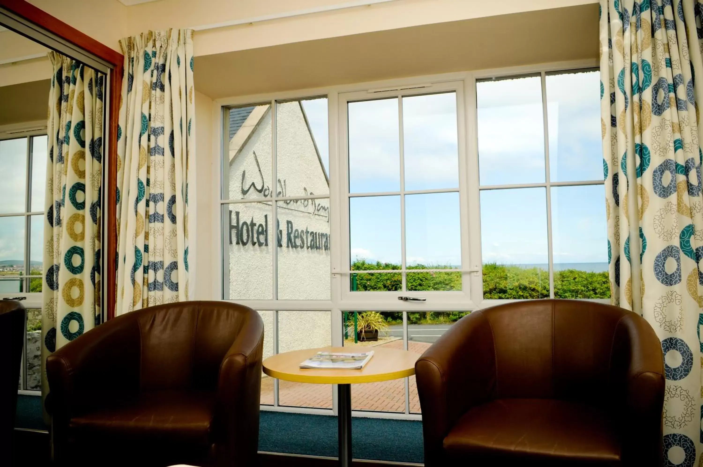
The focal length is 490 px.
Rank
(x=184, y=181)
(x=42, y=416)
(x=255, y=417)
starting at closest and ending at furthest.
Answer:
(x=255, y=417) < (x=42, y=416) < (x=184, y=181)

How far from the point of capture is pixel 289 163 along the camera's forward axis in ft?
11.0

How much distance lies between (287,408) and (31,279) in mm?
1738

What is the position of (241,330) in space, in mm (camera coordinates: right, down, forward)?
(-468, 415, 2084)

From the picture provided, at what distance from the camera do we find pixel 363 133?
323 cm

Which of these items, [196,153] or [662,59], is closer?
[662,59]

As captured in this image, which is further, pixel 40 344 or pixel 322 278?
pixel 322 278

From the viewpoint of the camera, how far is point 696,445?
6.87 ft

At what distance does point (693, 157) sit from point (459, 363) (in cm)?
144

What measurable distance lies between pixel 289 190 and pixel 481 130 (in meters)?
1.31

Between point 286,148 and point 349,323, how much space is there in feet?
4.16

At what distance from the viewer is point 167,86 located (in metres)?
2.84

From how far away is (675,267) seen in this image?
2131 mm

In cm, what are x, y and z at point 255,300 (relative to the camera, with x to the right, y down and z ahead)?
(-66, 46, 335)

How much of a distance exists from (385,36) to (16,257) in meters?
2.11

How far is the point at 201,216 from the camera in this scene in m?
3.37

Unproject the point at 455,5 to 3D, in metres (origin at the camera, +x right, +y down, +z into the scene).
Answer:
(0.53, -1.15, 2.47)

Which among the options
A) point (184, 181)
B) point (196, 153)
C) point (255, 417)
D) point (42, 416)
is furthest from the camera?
point (196, 153)

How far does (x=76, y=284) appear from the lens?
2701 mm

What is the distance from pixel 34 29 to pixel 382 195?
6.75 ft

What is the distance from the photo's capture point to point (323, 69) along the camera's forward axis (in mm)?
3023

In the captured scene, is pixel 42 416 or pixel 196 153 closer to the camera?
pixel 42 416

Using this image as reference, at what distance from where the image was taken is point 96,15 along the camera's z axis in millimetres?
2822
